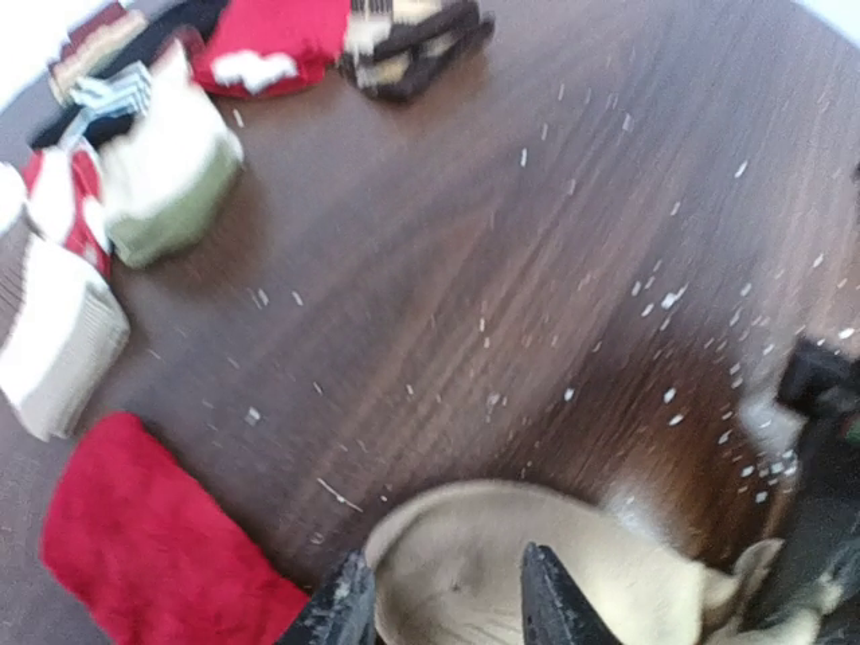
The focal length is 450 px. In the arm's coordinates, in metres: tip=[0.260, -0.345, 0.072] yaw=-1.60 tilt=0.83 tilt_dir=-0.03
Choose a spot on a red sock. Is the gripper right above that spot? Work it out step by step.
Red sock: pixel (139, 543)
Going straight down, the gripper lands at: (447, 551)
Error right in the image: about -0.115 m
Error up in the image: about -0.009 m
Image right, in the arm's axes = (cos(yaw), sin(yaw)) = (cos(-1.60), sin(-1.60)) = (-0.029, -1.000)
Image up, in the arm's axes = (-sin(yaw), cos(yaw)) = (1.000, -0.029)
Move = error right * image right + error up * image up = -0.115 * (-0.029, -1.000) + (-0.009) * (1.000, -0.029) = (-0.006, 0.115) m
Goal = tip + move = (0.260, -0.345) + (-0.006, 0.115) = (0.254, -0.230) m
Length of the move = sqrt((-0.006)^2 + 0.115^2) = 0.115 m
Lined up (within 0.02 m)? 0.115 >= 0.02, so no
